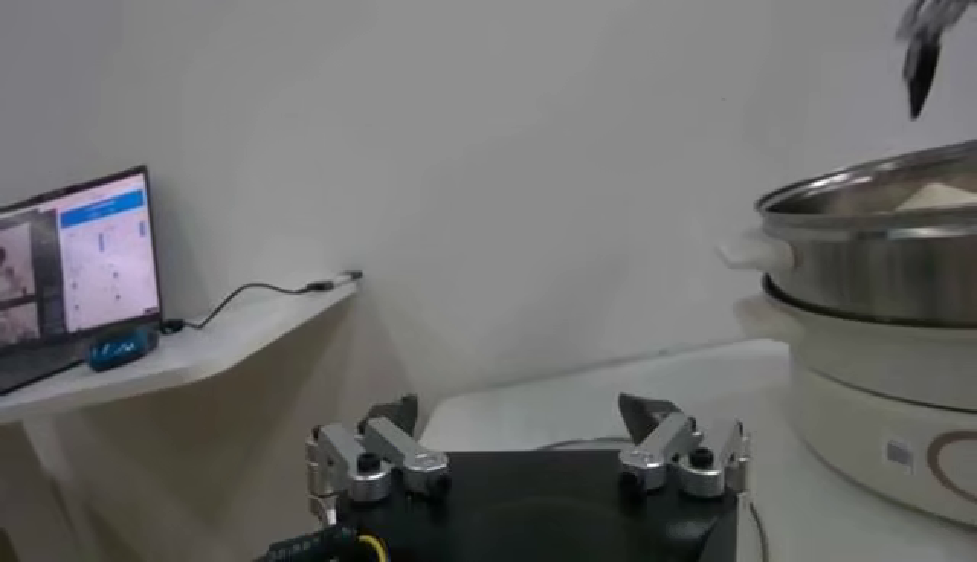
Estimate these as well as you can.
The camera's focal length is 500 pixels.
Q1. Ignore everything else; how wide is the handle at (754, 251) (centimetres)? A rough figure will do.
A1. 6cm or so.

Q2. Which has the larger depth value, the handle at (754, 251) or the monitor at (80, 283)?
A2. The monitor, it's more distant.

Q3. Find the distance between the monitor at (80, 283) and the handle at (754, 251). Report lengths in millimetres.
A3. Best guess: 928mm.

